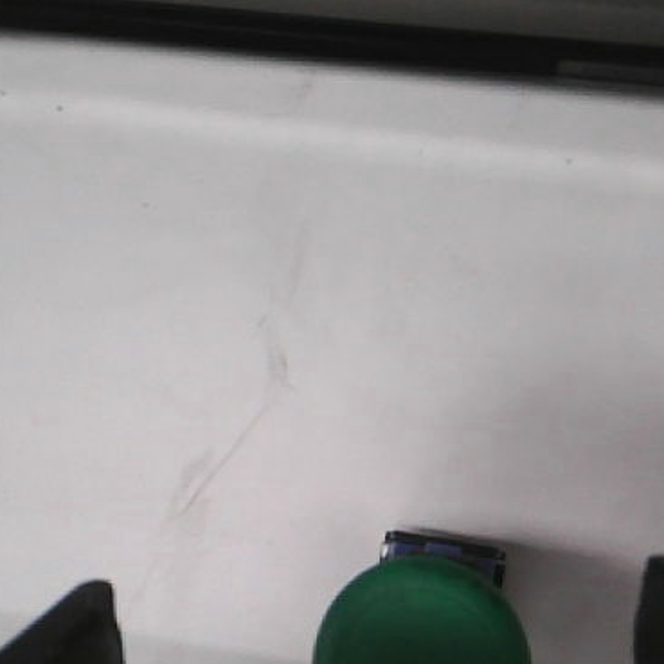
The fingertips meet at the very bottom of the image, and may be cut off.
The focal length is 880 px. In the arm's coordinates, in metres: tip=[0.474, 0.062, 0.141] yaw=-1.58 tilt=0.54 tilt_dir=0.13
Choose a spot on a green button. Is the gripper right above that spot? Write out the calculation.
Green button: pixel (421, 663)
Going straight down, the gripper lands at: (411, 615)
Error right in the picture ≈ 0.001 m
Error up in the picture ≈ -0.008 m
Picture right, in the arm's axes = (cos(yaw), sin(yaw)) = (cos(-1.58), sin(-1.58)) = (-0.009, -1.000)
Picture up, in the arm's axes = (-sin(yaw), cos(yaw)) = (1.000, -0.009)
Move = error right * picture right + error up * picture up = 0.001 * (-0.009, -1.000) + (-0.008) * (1.000, -0.009) = (-0.008, -0.001) m
Target = tip + move = (0.474, 0.062) + (-0.008, -0.001) = (0.466, 0.061) m
Length of the move = sqrt((-0.008)^2 + (-0.001)^2) = 0.008 m
Lined up (within 0.02 m)? 0.008 < 0.02, so yes
